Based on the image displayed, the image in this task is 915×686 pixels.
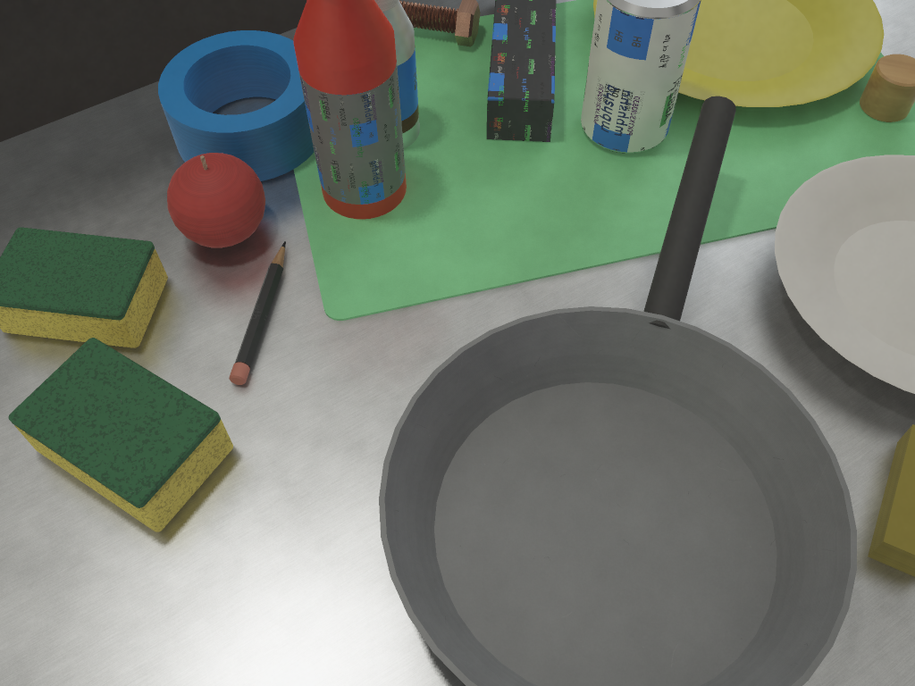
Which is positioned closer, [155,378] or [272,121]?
[155,378]

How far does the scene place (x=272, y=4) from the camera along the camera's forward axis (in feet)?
3.046

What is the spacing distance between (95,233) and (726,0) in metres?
0.544

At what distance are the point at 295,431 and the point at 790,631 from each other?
0.947 ft

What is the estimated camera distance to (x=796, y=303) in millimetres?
539

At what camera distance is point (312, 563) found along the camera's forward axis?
0.475 metres

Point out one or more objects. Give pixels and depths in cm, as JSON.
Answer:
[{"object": "cylinder", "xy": [890, 88], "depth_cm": 64.1}]

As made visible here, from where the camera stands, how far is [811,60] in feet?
2.287

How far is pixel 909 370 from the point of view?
52.5cm

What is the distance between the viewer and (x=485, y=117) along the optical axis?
67.1 cm

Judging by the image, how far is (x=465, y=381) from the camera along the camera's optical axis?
0.503 meters

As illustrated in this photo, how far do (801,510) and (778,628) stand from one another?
0.213 ft

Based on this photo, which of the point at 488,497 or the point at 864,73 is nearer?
the point at 488,497

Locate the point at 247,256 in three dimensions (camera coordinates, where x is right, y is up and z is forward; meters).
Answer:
(-0.143, 0.059, 0.597)

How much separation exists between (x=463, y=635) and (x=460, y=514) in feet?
0.230

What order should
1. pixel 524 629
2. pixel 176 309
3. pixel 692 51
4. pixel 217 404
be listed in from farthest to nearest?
pixel 692 51 → pixel 176 309 → pixel 217 404 → pixel 524 629

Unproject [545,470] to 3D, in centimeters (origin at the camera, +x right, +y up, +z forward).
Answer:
(5.0, -7.3, 50.1)

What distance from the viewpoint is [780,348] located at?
551mm
